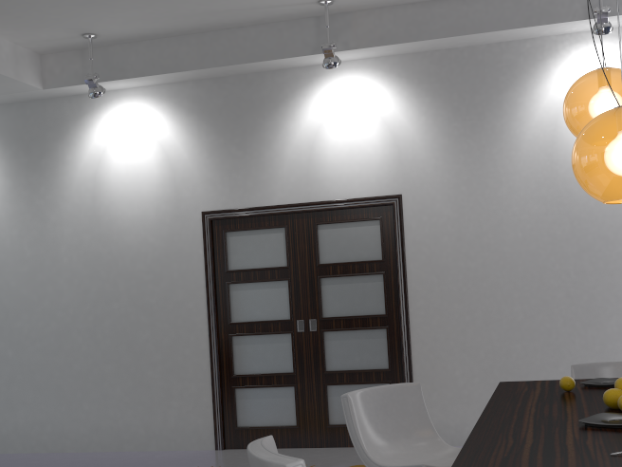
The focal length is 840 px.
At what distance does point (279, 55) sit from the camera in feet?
22.7

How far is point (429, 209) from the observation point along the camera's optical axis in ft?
22.3

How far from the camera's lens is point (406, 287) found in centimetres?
681

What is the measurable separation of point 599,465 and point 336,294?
489cm

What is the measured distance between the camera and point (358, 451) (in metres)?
3.89

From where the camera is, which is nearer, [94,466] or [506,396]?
[506,396]

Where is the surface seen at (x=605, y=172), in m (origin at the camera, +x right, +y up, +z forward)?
(0.93, 0.19, 2.62)

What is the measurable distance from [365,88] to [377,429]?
12.0 feet

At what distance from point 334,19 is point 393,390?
11.8 ft

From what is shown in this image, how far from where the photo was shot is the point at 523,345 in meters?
6.52

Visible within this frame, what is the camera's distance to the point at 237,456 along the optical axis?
687cm

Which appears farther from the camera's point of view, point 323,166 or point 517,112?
point 323,166

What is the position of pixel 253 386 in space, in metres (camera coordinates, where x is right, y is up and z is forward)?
(-0.49, -1.31, 7.16)

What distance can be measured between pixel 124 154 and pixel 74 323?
158cm

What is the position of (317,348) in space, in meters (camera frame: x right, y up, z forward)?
(0.05, -0.97, 7.03)

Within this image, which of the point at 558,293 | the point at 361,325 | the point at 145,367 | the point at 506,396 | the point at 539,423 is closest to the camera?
the point at 539,423

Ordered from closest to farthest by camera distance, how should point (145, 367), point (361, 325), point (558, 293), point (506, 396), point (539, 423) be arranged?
point (539, 423), point (506, 396), point (558, 293), point (361, 325), point (145, 367)

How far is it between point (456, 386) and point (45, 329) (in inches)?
147

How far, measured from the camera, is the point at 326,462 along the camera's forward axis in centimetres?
634

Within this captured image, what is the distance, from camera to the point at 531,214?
6565 mm

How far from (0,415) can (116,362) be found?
50.5 inches

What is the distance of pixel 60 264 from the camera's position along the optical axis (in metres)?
7.73

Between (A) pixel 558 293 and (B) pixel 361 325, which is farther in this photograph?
(B) pixel 361 325
